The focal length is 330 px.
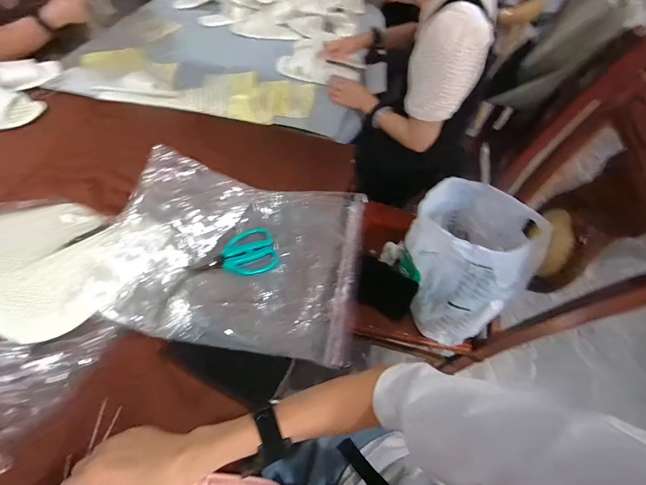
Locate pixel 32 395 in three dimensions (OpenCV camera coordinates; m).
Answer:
(-0.344, 0.181, 0.387)

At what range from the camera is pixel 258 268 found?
1.734 feet

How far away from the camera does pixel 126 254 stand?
477 mm

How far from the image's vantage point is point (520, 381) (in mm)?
1209

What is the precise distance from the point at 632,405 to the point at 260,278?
1.439 metres

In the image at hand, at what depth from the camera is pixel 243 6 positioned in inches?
51.61

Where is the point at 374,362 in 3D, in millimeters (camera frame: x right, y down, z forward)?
(188, 440, 1200)

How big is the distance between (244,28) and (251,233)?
108.0cm

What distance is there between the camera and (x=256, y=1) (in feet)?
4.285

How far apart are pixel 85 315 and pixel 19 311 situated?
6.8 centimetres

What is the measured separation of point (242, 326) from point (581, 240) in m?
0.632

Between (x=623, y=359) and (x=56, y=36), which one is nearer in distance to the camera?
(x=56, y=36)

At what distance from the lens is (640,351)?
1.191 metres

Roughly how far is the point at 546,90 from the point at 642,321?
94.4 cm

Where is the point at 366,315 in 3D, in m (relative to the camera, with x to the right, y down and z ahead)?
(0.118, 0.199, 0.889)

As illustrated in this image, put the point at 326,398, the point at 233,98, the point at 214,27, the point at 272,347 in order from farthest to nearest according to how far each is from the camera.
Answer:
1. the point at 214,27
2. the point at 233,98
3. the point at 272,347
4. the point at 326,398

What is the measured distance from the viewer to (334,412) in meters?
0.348

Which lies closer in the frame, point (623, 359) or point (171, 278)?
point (171, 278)

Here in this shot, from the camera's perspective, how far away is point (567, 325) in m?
0.640

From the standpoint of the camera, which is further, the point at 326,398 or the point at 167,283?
the point at 167,283

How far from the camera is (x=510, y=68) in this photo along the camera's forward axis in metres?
1.069

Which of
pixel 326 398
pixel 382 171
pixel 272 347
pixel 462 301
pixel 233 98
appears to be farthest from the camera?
pixel 382 171

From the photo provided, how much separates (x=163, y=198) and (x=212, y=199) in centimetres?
7.7
